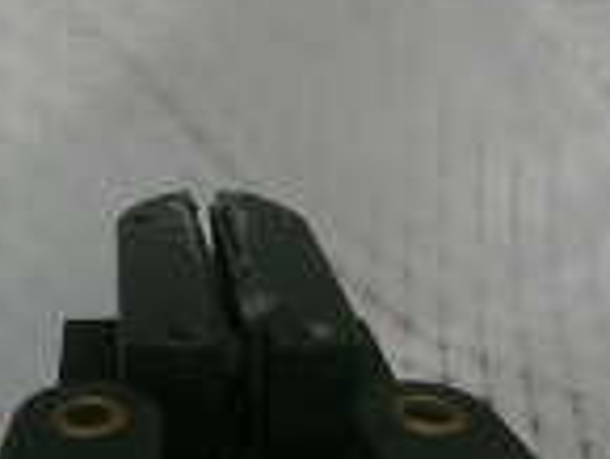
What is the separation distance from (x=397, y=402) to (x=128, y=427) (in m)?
0.022

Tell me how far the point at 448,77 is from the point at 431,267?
45mm

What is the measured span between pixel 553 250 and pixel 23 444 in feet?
0.433

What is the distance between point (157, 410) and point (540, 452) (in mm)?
106

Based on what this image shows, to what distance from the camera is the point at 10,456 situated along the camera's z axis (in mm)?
65

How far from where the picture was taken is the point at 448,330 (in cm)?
17.4

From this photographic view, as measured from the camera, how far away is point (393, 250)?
7.23 inches

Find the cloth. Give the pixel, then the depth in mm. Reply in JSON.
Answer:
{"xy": [565, 98], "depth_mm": 197}

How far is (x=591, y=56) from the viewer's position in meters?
0.202

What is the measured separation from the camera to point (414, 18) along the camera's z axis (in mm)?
212

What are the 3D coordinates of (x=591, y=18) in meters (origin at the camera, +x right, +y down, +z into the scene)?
(0.059, -0.045, 0.207)

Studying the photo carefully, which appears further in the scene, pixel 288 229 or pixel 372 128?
pixel 372 128

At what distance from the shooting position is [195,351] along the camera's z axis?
7.7cm

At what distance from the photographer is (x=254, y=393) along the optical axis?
0.262ft

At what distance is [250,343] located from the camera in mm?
81

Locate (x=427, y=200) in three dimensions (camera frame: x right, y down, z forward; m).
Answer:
(0.023, -0.006, 0.189)
